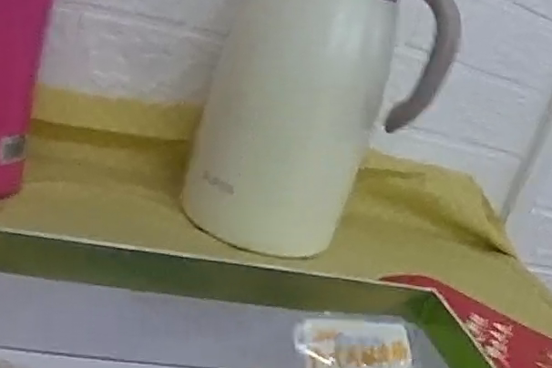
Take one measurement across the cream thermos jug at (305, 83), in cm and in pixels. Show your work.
Actual span ≈ 15.0 cm
Edge pixels: (220, 51), (411, 123)
Span in pixels = √((411 - 220)² + (123 - 51)²) = 204 px
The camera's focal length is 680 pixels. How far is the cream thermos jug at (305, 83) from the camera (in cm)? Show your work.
Depth = focal length · actual span / span in pixels = 680 · 15.0 / 204 = 50.0 cm
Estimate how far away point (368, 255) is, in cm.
57.3
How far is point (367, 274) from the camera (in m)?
0.538
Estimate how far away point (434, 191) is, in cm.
65.6
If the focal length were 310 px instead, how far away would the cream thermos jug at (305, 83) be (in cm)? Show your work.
Depth = focal length · actual span / span in pixels = 310 · 15.0 / 204 = 22.8 cm
